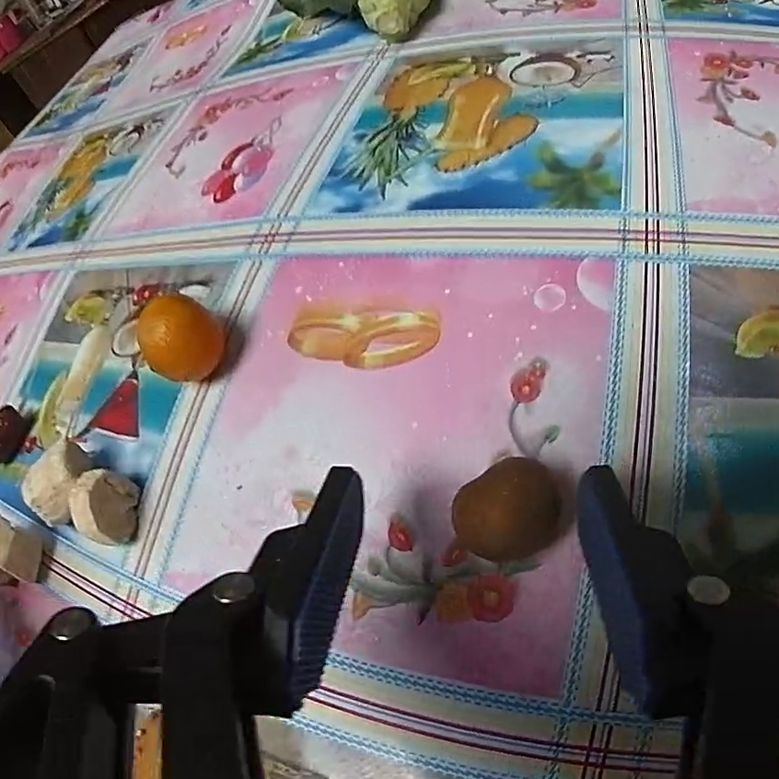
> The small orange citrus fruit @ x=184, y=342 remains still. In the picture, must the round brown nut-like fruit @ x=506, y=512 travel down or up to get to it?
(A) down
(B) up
(B) up
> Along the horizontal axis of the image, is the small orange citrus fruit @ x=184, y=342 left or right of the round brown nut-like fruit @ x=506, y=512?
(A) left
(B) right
(A) left
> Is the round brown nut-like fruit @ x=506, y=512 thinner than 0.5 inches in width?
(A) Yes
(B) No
(B) No
